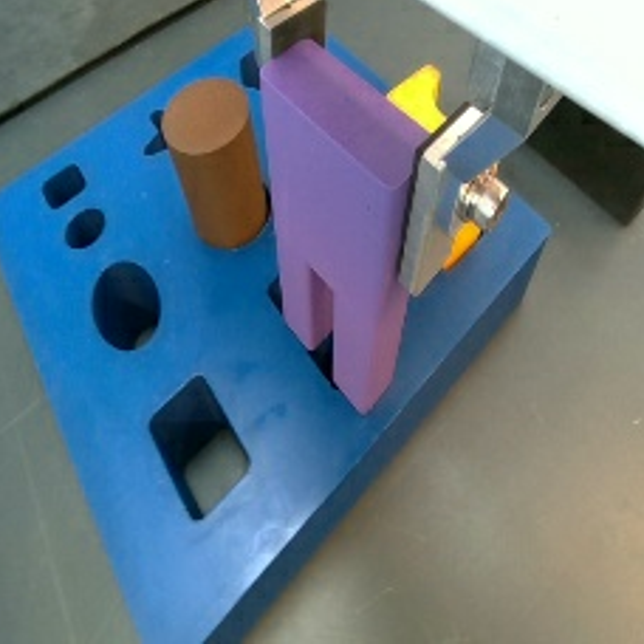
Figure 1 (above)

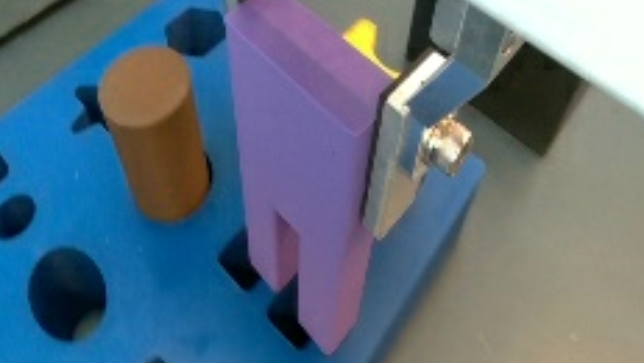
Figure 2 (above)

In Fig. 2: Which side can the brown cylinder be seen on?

left

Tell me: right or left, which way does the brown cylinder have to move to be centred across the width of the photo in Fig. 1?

right

